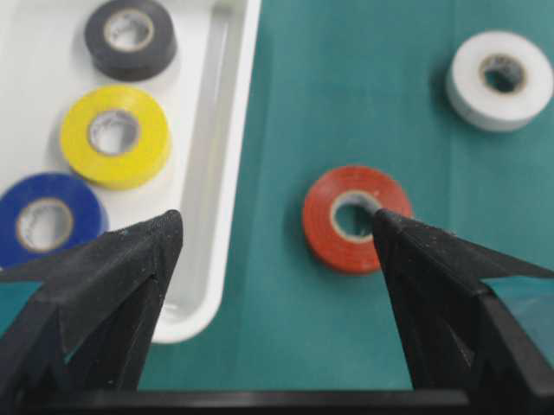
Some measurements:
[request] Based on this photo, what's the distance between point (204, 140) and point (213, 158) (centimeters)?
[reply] 2.0 centimetres
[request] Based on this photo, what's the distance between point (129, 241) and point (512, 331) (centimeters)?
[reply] 8.3 centimetres
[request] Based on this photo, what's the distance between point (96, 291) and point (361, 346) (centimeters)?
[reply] 28.7 centimetres
